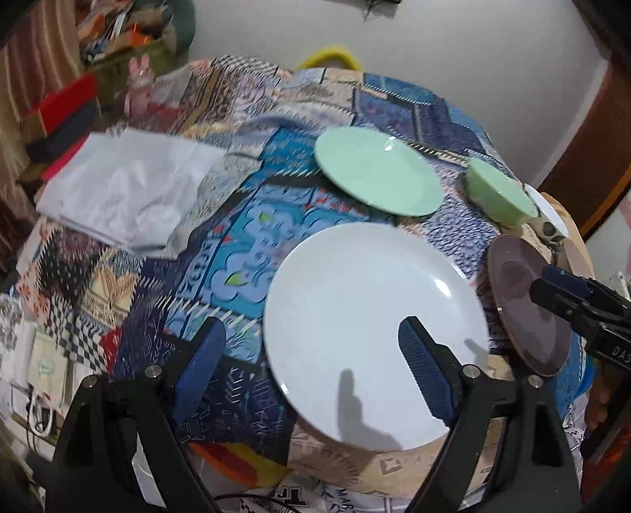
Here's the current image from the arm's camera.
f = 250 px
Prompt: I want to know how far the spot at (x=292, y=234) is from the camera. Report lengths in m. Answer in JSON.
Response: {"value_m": 0.232}

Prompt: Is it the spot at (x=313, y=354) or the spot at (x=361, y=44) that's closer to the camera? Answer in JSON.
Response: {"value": "spot at (x=313, y=354)"}

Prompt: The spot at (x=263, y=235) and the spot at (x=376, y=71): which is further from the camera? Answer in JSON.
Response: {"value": "spot at (x=376, y=71)"}

